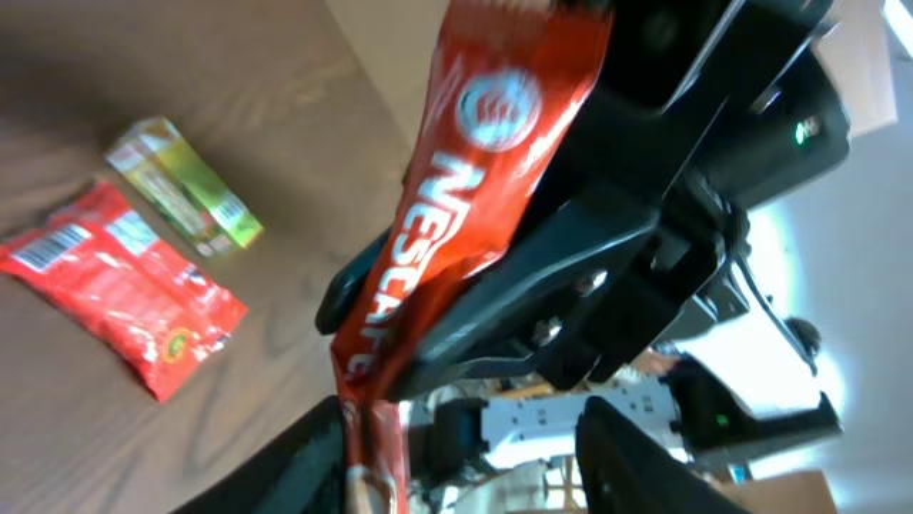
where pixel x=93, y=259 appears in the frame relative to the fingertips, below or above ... above
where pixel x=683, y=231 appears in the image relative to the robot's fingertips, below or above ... above
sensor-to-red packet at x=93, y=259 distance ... 34.7 centimeters
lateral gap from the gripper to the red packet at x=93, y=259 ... 27.8 centimeters left
